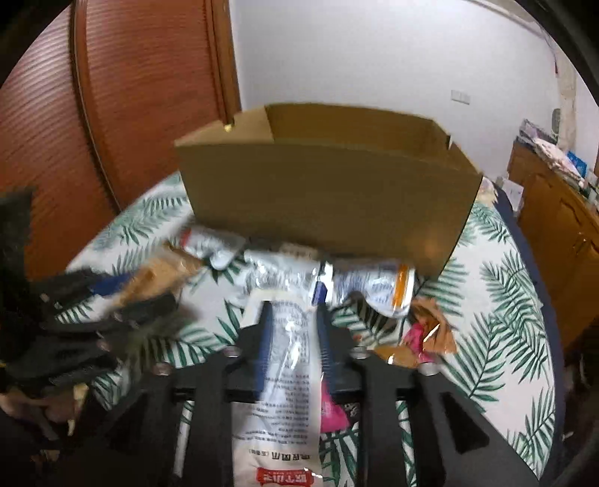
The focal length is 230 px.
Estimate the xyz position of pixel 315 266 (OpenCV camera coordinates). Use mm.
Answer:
(21, 18, 222)

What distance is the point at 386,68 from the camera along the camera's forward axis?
127.9 centimetres

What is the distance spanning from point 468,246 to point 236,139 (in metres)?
0.366

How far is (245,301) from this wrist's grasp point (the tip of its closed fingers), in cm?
9.4

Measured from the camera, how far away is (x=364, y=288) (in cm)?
19.1

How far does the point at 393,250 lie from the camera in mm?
209

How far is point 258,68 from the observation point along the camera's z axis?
1.606 meters

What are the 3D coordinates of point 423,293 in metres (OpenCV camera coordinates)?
(0.130, 0.045, 0.201)

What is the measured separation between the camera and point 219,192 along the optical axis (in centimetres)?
23.9

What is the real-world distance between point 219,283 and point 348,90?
193.1 cm

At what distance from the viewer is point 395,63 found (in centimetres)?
121.4

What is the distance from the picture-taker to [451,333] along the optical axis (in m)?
0.153

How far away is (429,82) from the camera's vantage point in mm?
1210

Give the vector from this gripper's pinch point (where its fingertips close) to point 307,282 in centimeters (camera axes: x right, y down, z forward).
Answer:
(1.2, -0.6, 8.1)

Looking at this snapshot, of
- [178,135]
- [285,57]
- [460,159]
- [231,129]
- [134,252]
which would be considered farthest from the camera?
[285,57]

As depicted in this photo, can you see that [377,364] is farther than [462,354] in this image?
No

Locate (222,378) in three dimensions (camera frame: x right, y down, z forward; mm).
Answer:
(-24, 44, 67)

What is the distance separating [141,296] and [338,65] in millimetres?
2017

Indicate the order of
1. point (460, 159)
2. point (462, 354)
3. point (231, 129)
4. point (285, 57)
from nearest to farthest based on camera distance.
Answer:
point (462, 354) < point (460, 159) < point (231, 129) < point (285, 57)

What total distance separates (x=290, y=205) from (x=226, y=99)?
1163mm

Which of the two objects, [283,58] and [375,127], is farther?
[283,58]

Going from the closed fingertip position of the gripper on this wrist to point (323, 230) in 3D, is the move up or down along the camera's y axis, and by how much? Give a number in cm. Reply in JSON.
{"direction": "up", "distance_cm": 5.4}

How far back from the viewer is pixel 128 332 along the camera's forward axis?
0.114 m

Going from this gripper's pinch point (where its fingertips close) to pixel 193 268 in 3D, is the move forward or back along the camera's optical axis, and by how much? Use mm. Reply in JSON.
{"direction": "forward", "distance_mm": 34}

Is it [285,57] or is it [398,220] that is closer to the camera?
[398,220]

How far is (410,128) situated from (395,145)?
43 millimetres
